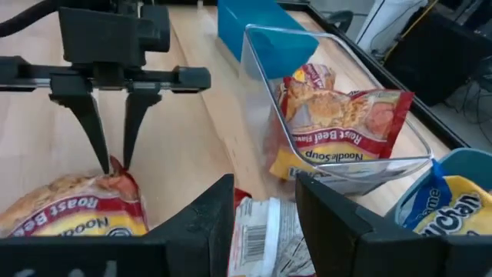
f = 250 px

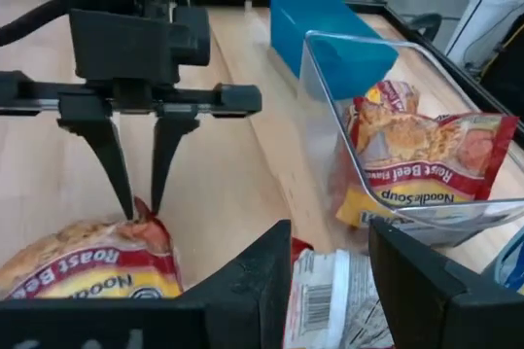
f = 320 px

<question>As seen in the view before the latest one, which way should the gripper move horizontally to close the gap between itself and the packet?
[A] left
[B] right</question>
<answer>[A] left</answer>
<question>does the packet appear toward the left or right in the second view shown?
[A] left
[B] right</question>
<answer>[A] left</answer>
